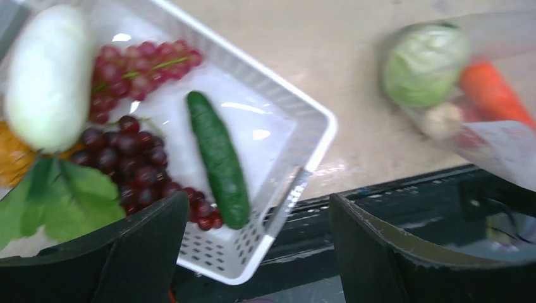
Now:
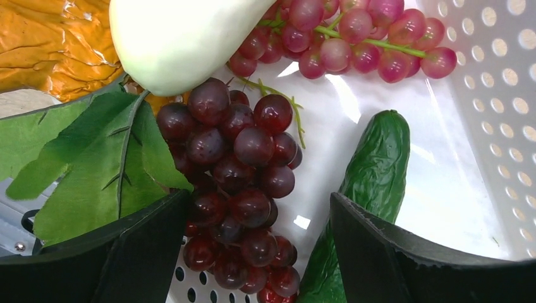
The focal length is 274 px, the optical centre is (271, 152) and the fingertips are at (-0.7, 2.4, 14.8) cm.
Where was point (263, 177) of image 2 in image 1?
[148, 158]
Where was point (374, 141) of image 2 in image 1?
[192, 110]
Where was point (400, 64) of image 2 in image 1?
[178, 69]
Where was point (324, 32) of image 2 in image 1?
[130, 76]
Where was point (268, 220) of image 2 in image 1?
[166, 177]
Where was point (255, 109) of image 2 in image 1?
[119, 129]
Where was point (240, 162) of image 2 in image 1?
[129, 155]
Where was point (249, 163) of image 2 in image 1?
[134, 154]
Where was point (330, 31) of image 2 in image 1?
[132, 73]
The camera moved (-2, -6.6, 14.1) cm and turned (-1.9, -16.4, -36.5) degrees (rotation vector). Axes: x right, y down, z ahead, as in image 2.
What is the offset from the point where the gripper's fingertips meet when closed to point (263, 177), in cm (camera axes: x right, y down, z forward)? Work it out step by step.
Same point in image 1: (148, 158)
Lens distortion: small
Corrected for the turn = (148, 158) rotated by (1.9, 16.4, 36.5) degrees = (250, 103)
Shift in y = 103 - 177 = -74 px
Pixels from centre = 103 - 152 = -49 px
Depth = (focal length * move down - pixels from centre * move ahead) / shift = (274 * (-6.6) - (-49) * 14.1) / (-74) = (-1808.4 - (-690.9)) / (-74) = -1117.5 / (-74) = 15.1 cm
Right of the camera = (x - centre x) * depth / focal length = (263 - 271) * 15.1 / 274 = -0.4 cm
Down from the camera = (y - centre y) * depth / focal length = (177 - 152) * 15.1 / 274 = 1.4 cm
Offset = (right, down, depth) - fingertips = (-0.4, 1.4, 15.1) - (-0.7, 2.4, 14.8) = (0.3, -1.0, 0.3) cm
Would the fingertips close on that exact spot? maybe
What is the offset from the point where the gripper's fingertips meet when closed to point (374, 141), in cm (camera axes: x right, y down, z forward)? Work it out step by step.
Same point in image 1: (192, 110)
Lens distortion: small
Corrected for the turn = (192, 110) rotated by (1.9, 16.4, 36.5) degrees = (309, 88)
Shift in x = 309 - 374 = -65 px
Pixels from centre = 309 - 271 = 38 px
Depth = (focal length * move right - pixels from centre * move ahead) / shift = (274 * (-2) - 38 * 14.1) / (-65) = (-548 - 535.8) / (-65) = -1083.8 / (-65) = 16.7 cm
Right of the camera = (x - centre x) * depth / focal length = (374 - 271) * 16.7 / 274 = 6.3 cm
Down from the camera = (y - centre y) * depth / focal length = (141 - 152) * 16.7 / 274 = -0.7 cm
Offset = (right, down, depth) - fingertips = (6.3, -0.7, 16.7) - (-0.7, 2.4, 14.8) = (7.0, -3.1, 1.9) cm
Would the fingertips close on that exact spot? no
